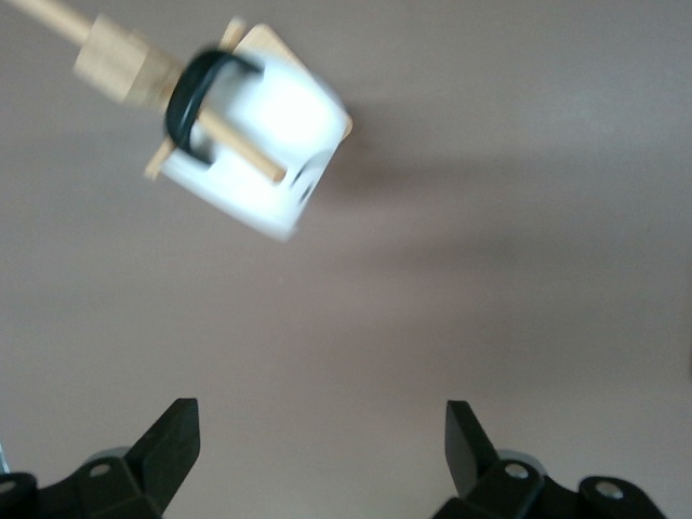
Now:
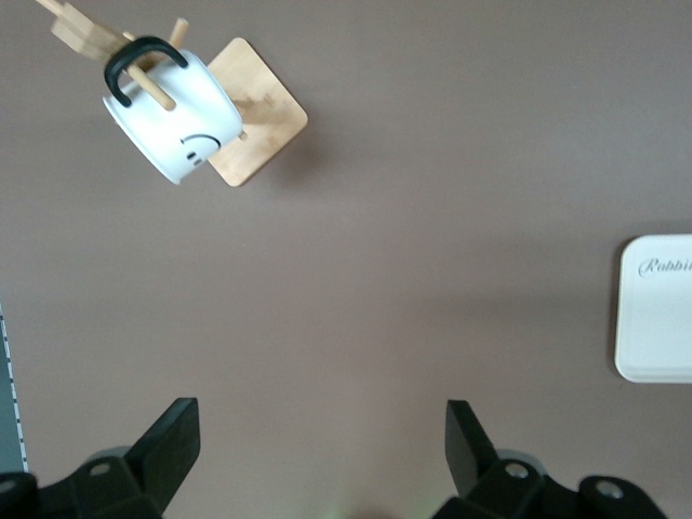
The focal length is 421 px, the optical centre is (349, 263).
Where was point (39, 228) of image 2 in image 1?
[17, 275]
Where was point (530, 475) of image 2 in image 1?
on the gripper
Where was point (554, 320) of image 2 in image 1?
[635, 336]
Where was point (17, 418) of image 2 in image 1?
hidden
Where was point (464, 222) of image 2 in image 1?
[539, 236]
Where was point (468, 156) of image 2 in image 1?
[544, 160]
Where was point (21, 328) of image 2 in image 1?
[8, 394]
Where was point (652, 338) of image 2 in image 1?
out of view
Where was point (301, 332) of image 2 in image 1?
[353, 371]
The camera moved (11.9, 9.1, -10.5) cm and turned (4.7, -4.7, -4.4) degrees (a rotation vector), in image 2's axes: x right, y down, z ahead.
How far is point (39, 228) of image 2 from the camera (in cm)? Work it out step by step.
Same point in image 1: (17, 275)
Lens distortion: small
Corrected for the turn = (17, 275) rotated by (-4.7, 4.7, 4.4) degrees = (68, 285)
Shift in y = 285 − 228 = 57 px
Pixels from centre = 285 − 263 = 22 px
Depth = (focal length × move down − pixels from centre × move ahead) ÷ shift = (421 × 9.1 − 22 × (-10.5)) ÷ 57 = (3831.1 − (-231)) ÷ 57 = 4062.1 ÷ 57 = 71.3 cm
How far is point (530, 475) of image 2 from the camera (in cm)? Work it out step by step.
Same point in image 1: it moves with the camera, so can't triangulate
Estimated depth ≈ 10.2 cm
